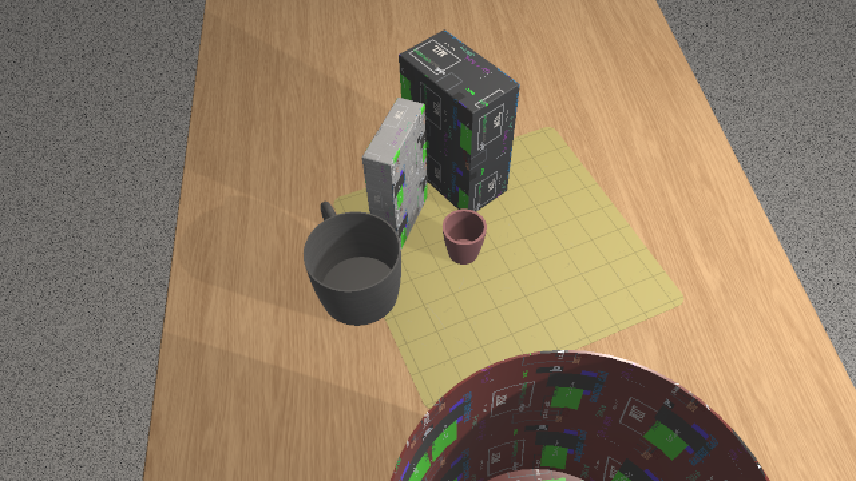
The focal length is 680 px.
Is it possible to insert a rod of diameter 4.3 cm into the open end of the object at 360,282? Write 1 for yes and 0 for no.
1
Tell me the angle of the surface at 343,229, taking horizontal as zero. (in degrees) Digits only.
88
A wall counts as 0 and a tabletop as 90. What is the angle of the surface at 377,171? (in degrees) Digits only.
0
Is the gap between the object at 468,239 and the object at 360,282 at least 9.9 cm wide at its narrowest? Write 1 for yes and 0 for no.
0
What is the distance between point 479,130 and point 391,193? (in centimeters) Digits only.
10.6
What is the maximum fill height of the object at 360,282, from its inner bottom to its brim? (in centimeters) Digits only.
7.0
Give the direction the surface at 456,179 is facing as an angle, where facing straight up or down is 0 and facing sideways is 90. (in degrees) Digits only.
90
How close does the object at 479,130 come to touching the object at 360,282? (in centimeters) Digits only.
10.4
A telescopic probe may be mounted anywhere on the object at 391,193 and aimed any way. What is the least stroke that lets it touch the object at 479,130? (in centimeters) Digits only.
1.5
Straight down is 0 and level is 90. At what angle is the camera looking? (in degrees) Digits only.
36
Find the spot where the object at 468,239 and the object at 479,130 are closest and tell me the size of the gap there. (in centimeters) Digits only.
2.4
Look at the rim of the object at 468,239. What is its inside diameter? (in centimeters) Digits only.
4.0
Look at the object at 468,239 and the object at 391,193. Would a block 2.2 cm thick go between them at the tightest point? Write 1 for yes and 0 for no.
1
